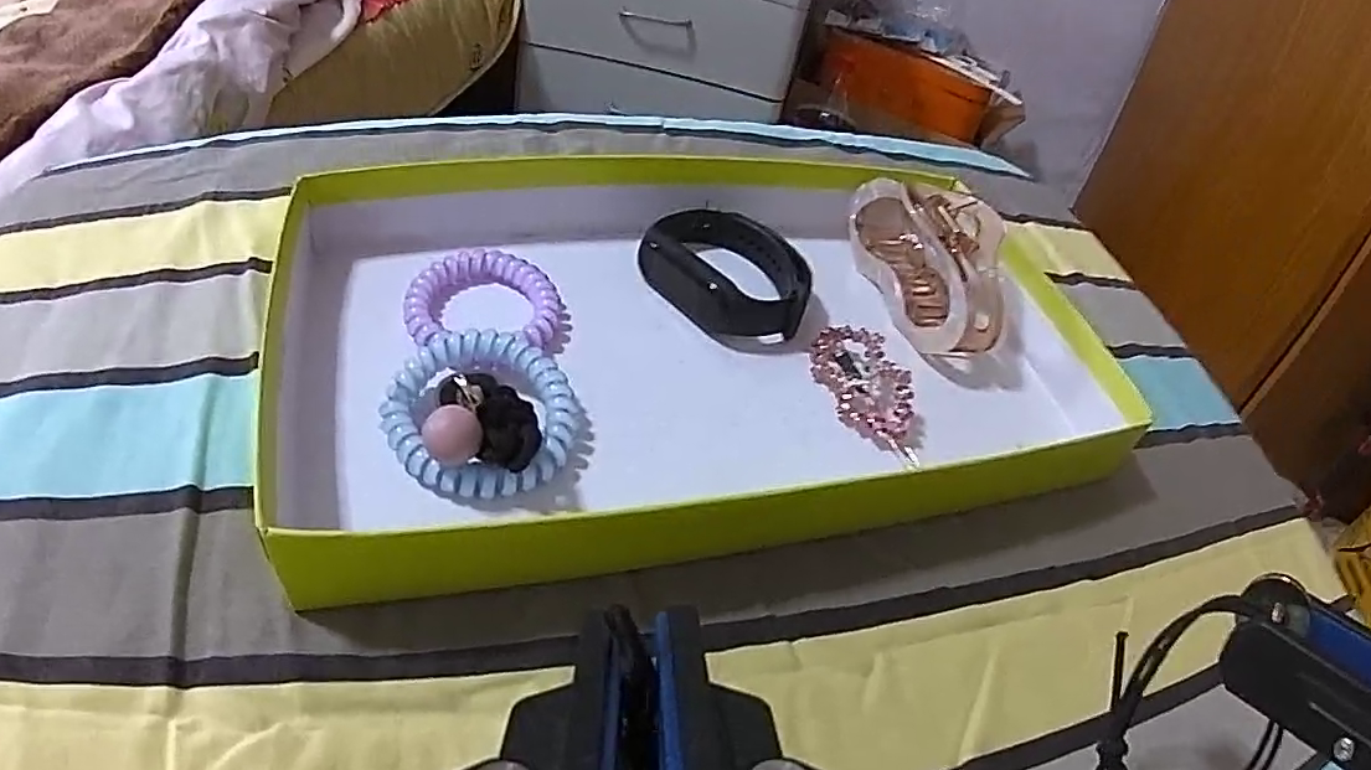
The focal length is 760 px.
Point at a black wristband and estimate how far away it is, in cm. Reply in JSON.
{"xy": [705, 293], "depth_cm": 24.8}
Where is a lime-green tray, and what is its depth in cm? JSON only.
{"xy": [346, 562], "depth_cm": 15.8}
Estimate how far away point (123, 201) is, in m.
0.269
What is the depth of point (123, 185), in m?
0.277
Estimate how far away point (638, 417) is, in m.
0.227
